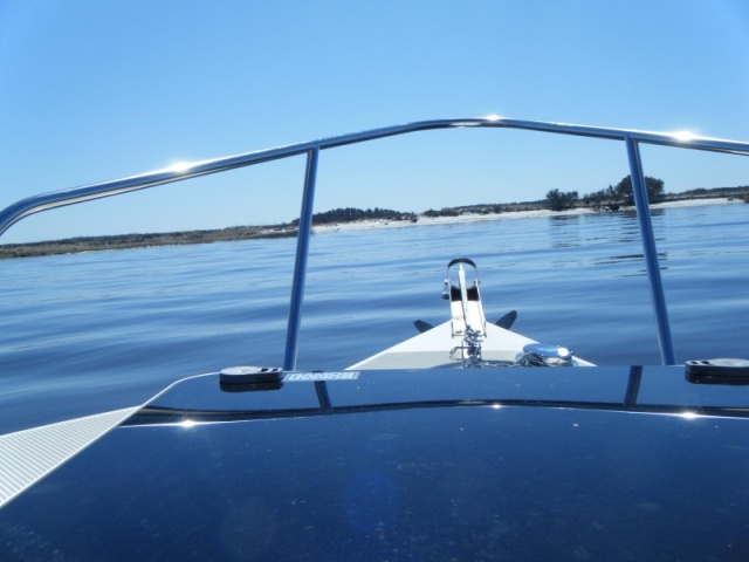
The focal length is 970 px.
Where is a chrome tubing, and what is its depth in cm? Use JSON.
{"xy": [651, 254], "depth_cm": 201.1}
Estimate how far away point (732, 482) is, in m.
1.173
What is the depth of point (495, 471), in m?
1.209
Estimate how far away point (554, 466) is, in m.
1.214
